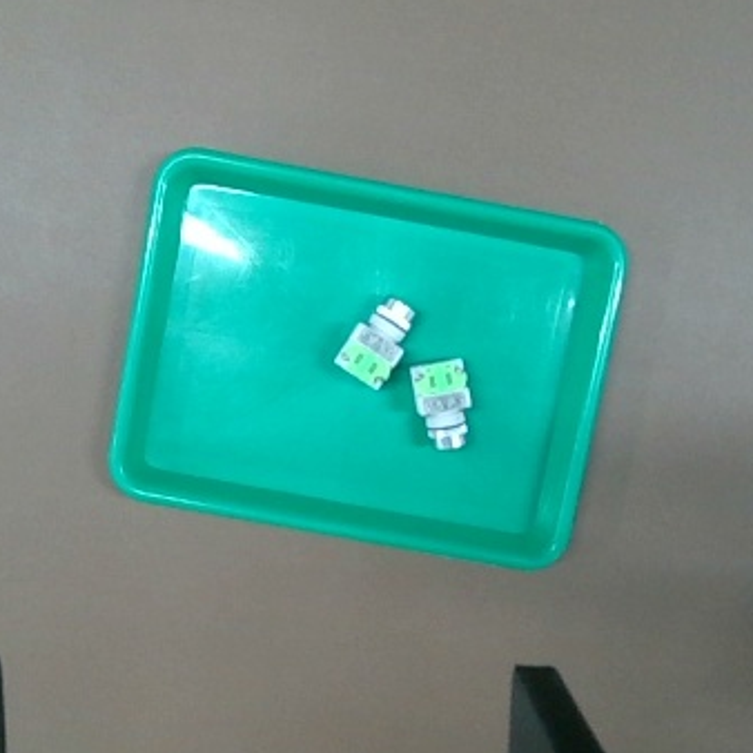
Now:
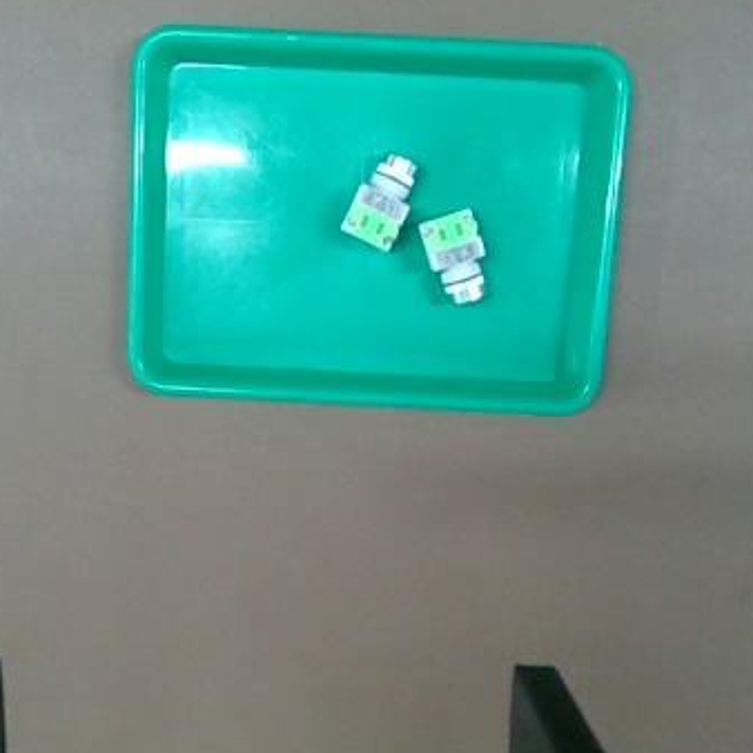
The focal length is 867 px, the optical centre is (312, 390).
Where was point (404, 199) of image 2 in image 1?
[399, 342]
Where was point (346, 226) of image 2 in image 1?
[340, 360]
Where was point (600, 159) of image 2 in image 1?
[590, 327]
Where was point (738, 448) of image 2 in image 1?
[694, 621]
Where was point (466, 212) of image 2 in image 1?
[457, 363]
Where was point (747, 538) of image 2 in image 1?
[695, 710]
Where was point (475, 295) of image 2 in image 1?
[457, 443]
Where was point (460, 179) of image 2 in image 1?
[454, 329]
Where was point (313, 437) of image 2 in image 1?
[280, 559]
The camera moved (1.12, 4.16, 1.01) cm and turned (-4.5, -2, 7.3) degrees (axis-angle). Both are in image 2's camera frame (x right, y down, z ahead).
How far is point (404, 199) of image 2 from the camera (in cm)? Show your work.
In image 1: (399, 342)
Lens distortion: small
With the camera's turn undone = (399, 342) rotated by (4.5, 2, -7.3) degrees = (419, 260)
Disparity in y = 260 - 199 = 61 px
Pixels from centre = 260 - 390 = -130 px
Depth = (focal length * move down - pixels from centre * move ahead) / disparity = (867 * 4.16 - (-130) * 1.01) / 61 = (3606.72 - (-131.3)) / 61 = 3738.02 / 61 = 61.3 cm
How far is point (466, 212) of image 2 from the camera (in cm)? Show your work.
In image 1: (457, 363)
Lens distortion: small
With the camera's turn undone = (457, 363) rotated by (4.5, 2, -7.3) degrees = (480, 274)
Disparity in y = 274 - 212 = 62 px
Pixels from centre = 274 - 390 = -116 px
Depth = (focal length * move down - pixels from centre * move ahead) / disparity = (867 * 4.16 - (-116) * 1.01) / 62 = (3606.72 - (-117.16)) / 62 = 3723.88 / 62 = 60.1 cm
